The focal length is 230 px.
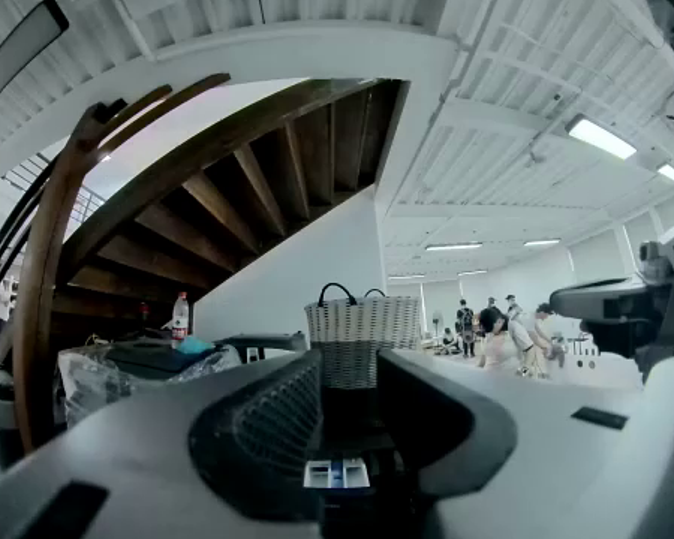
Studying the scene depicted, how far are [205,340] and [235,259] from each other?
840 millimetres

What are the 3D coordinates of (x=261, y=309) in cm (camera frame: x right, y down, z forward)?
(-70.6, 38.0, 208.7)

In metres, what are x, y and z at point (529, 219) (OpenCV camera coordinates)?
(3.438, -0.800, 3.199)

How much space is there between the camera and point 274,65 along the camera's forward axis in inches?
33.73

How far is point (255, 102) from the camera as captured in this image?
2.999ft

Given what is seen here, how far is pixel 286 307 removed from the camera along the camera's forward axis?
82.99 inches

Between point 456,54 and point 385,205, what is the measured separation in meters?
1.775

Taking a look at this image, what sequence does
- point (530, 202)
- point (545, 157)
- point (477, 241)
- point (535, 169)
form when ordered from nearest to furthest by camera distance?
point (545, 157), point (535, 169), point (530, 202), point (477, 241)

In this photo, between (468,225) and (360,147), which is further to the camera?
(468,225)

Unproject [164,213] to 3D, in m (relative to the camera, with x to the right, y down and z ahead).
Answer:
(-0.950, -0.279, 1.048)

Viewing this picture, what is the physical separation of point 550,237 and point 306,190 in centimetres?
544.9

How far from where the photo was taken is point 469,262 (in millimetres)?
4371

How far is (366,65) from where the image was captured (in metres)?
0.874

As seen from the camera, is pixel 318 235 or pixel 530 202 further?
pixel 530 202

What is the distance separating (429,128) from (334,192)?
114.0 cm

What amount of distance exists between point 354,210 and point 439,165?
102.1 centimetres

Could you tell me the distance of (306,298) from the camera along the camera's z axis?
7.007 ft

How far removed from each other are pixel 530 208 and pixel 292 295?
4043 millimetres

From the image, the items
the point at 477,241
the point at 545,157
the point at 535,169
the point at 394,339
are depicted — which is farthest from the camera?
the point at 477,241

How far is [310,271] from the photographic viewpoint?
2.162 m

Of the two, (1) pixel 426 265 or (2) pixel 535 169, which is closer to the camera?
(2) pixel 535 169

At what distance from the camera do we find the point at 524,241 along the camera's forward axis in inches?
156.08

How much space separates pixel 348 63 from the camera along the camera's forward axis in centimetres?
86.7
